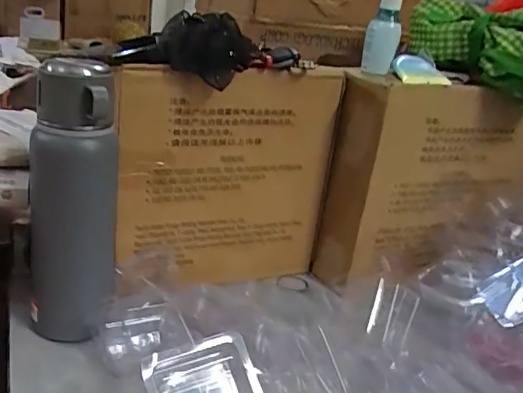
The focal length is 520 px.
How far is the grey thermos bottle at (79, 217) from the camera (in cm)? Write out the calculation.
Opposite edges: (72, 59), (72, 341)
True span ≈ 27.1 cm
Apparent span = 341 - 59 = 282 px
Depth = focal length × true span / apparent span = 520 × 27.1 / 282 = 50.0 cm
